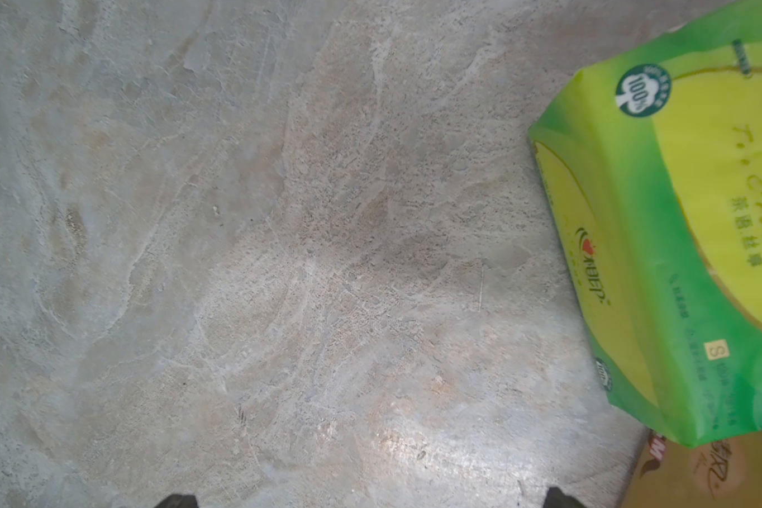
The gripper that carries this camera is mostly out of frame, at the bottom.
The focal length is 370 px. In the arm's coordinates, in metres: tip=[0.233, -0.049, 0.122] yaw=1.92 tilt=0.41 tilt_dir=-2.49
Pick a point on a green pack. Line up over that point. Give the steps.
Green pack: pixel (728, 150)
Where the gripper would land: (400, 374)
Offset right in the image ≈ 0.105 m
Offset up in the image ≈ 0.089 m
Image right, in the arm's axes = (cos(yaw), sin(yaw)) = (cos(1.92), sin(1.92)) = (-0.342, 0.940)
Image up, in the arm's axes = (-sin(yaw), cos(yaw)) = (-0.940, -0.342)
Move = offset right × image right + offset up × image up = 0.105 × (-0.342, 0.940) + 0.089 × (-0.940, -0.342) = (-0.120, 0.068) m
Target = tip + move = (0.233, -0.049) + (-0.120, 0.068) = (0.113, 0.019) m
Distance to move = √((-0.120)² + 0.068²) = 0.138 m
Lined up to begin with (within 0.02 m)? 0.138 ≥ 0.02, so no
